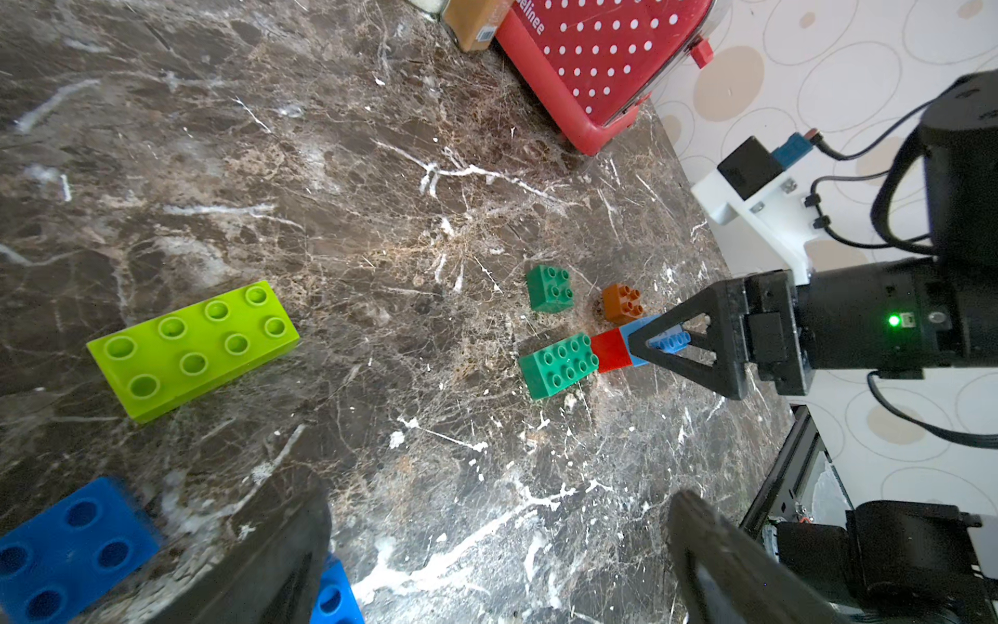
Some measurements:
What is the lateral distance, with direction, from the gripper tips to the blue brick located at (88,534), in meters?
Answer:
Left by 0.134 meters
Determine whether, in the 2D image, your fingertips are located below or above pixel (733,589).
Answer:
Above
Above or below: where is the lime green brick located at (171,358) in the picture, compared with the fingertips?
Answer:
Above
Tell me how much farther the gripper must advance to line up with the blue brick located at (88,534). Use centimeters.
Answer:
Approximately 0.9 centimeters
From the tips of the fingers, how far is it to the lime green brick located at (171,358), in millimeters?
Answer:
Approximately 142 millimeters
